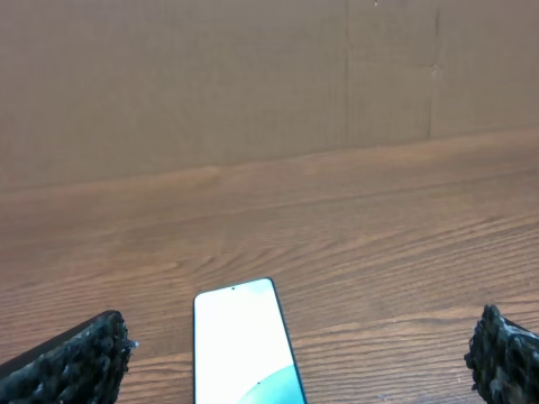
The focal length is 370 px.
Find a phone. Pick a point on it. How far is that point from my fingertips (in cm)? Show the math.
Where the fingertips would meet: pixel (302, 331), depth ≈ 9.5 cm
Phone: pixel (246, 374), depth ≈ 26.2 cm
Forward = object depth − fingertip depth = 26.2 − 9.5 = 16.7 cm
Right of the fingertips ≈ -4.2 cm
Down from the fingertips ≈ 9.0 cm
Total distance = √(forward² + right² + down²) = √(16.7² + (-4.2)² + 9.0²) = 19.4 cm
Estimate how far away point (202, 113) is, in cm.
57.6
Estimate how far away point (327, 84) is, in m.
0.58
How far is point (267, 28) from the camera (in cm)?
53.3
